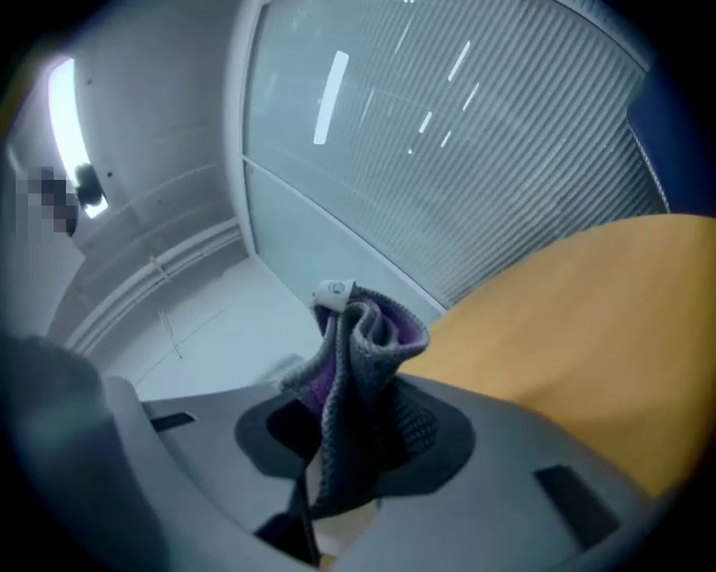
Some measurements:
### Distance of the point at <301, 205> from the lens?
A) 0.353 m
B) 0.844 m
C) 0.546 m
B) 0.844 m

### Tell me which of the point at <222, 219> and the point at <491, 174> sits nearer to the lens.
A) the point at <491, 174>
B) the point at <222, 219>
A) the point at <491, 174>

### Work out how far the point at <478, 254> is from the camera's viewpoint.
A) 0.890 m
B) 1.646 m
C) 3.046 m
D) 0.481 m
D) 0.481 m

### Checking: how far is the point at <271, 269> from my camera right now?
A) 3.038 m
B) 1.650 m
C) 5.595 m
B) 1.650 m

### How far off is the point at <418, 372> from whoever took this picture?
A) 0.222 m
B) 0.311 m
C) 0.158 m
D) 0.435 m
D) 0.435 m

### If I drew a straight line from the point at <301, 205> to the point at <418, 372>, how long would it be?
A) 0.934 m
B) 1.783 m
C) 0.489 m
A) 0.934 m

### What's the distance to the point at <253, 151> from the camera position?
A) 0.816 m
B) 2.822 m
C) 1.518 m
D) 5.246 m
A) 0.816 m

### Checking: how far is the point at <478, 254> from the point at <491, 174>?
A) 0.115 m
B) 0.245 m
B) 0.245 m

